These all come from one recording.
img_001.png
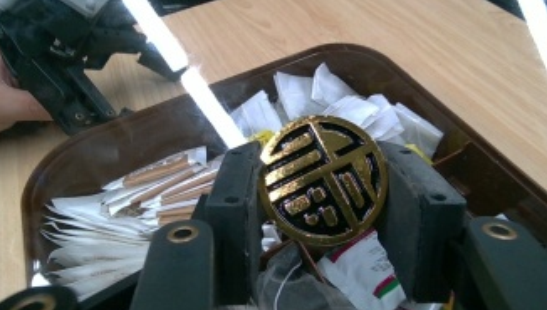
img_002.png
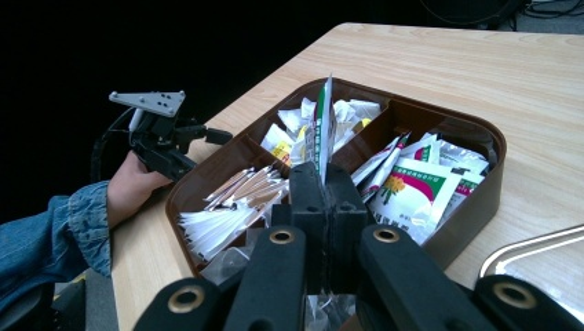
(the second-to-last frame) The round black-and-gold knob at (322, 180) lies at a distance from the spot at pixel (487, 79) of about 31.8 centimeters.
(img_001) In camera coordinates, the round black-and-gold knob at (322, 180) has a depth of 9.2 centimeters.
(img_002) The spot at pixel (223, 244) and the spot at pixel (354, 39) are 47.0 centimeters apart.
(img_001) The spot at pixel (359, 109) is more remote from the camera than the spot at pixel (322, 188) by 15.3 centimeters.
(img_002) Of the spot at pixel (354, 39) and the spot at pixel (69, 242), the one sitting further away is the spot at pixel (354, 39).
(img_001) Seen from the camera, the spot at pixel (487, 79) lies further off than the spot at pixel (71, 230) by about 12.3 centimeters.
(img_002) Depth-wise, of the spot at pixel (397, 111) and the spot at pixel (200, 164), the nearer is the spot at pixel (397, 111).
